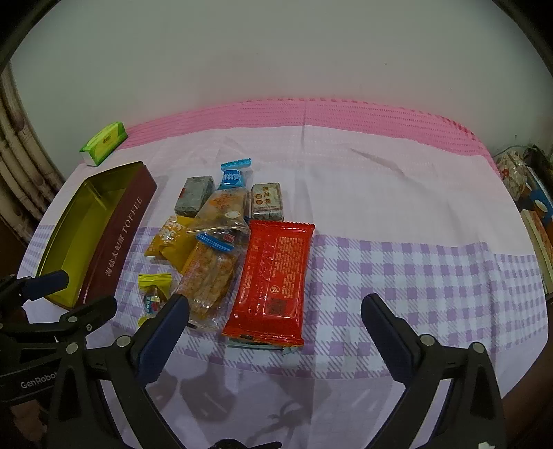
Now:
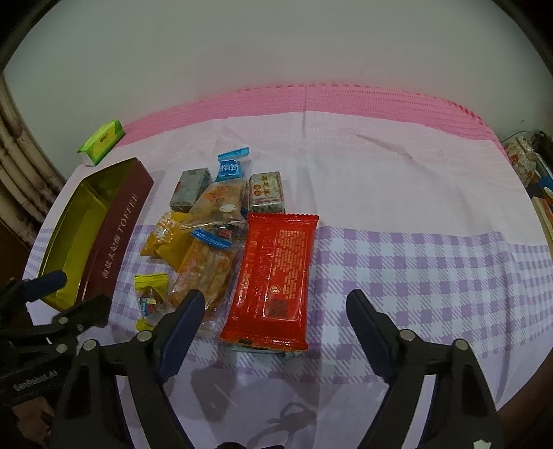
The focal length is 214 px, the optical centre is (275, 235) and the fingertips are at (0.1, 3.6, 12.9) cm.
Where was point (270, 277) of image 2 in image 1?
[270, 279]
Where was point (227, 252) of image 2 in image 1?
[229, 255]
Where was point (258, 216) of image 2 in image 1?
[259, 223]
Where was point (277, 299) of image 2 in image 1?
[276, 298]
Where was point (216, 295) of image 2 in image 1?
[219, 294]
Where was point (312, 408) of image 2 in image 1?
[308, 401]
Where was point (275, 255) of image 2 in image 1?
[275, 258]
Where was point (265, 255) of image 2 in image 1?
[266, 258]
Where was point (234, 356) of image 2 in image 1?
[234, 352]
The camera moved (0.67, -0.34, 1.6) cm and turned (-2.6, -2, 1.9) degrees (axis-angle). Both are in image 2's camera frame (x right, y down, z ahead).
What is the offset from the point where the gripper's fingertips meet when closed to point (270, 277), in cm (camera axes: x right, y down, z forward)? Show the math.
Same point in image 1: (270, 279)
Lens distortion: small
Without the rotation = (270, 279) rotated by (2.6, 2, -1.9) degrees = (279, 269)
Shift in x = 279 - 270 = 9 px, too small to triangulate
Estimated depth ≈ 15.2 cm
Right of the camera = (x - centre x) · depth / focal length = (270 - 275) · 15.2 / 214 = -0.4 cm
Down from the camera = (y - centre y) · depth / focal length = (277 - 235) · 15.2 / 214 = 3.0 cm
Offset = (right, down, depth) - fingertips = (-0.4, 3.0, 15.2) - (0.1, 3.6, 12.9) = (-0.5, -0.6, 2.3) cm
If I closed now, would that point be between the fingertips? no
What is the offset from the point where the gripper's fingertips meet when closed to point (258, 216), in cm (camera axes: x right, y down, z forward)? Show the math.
Same point in image 1: (259, 223)
Lens distortion: small
Without the rotation = (259, 223) rotated by (2.6, 2, -1.9) degrees = (266, 214)
Shift in x = 266 - 258 = 8 px, too small to triangulate
Estimated depth ≈ 18.2 cm
Right of the camera = (x - centre x) · depth / focal length = (258 - 275) · 18.2 / 214 = -1.4 cm
Down from the camera = (y - centre y) · depth / focal length = (216 - 235) · 18.2 / 214 = -1.6 cm
Offset = (right, down, depth) - fingertips = (-1.4, -1.6, 18.2) - (0.1, 3.6, 12.9) = (-1.5, -5.2, 5.3) cm
If I closed now, would that point be between the fingertips? no
